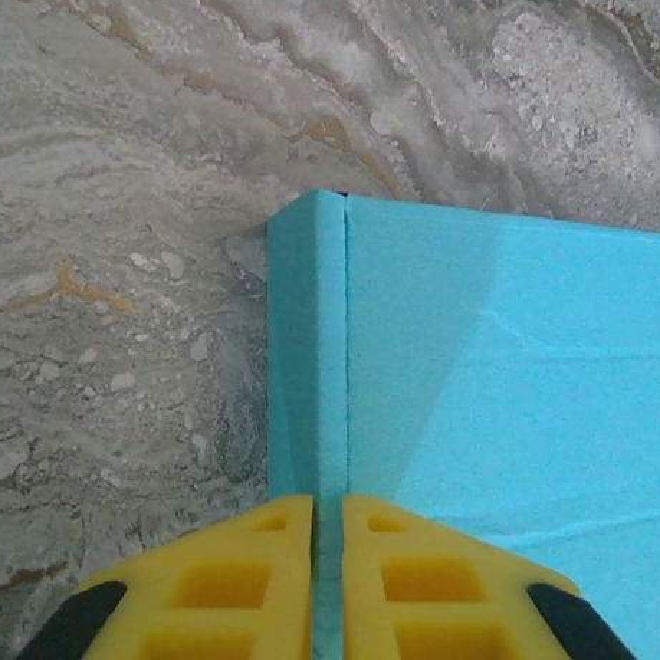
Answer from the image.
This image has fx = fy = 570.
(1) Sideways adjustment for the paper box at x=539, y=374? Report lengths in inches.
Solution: 1.7 in right
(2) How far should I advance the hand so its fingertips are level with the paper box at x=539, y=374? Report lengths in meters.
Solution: roughly 0.027 m
